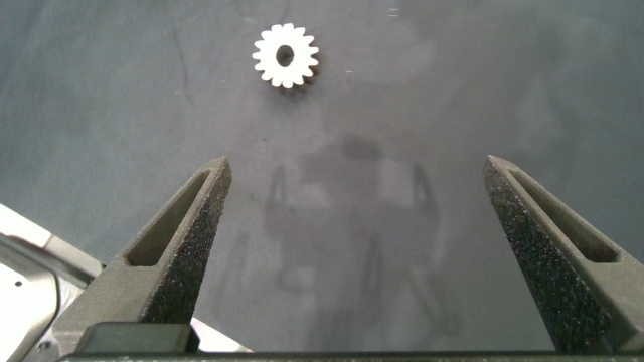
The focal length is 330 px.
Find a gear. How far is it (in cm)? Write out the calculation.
Pixel: (285, 54)
Opposite edges: (283, 86), (288, 23)
Apparent size = sqrt((288 - 283)**2 + (86 - 23)**2) = 63 px
Real size ~ 4.1 cm
Distance = focal length * real size / apparent size = 330 * 4.1 / 63 = 21.5 cm
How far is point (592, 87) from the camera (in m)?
0.231
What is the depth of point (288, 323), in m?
0.264
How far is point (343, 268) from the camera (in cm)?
25.7
